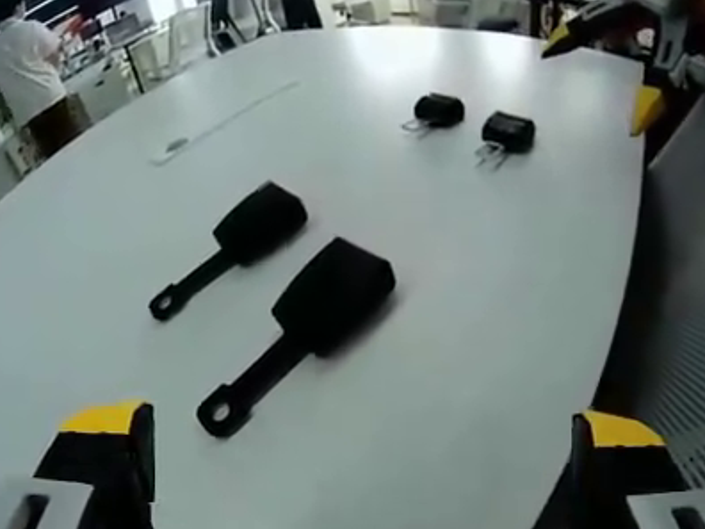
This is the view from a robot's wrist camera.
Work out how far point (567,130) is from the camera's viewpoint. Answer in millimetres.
363 millimetres
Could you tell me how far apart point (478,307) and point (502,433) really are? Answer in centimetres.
8.8 centimetres
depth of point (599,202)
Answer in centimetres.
28.2 centimetres
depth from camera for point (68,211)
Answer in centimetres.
44.7 centimetres
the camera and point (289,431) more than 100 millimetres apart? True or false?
True
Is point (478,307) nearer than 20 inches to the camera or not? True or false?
True
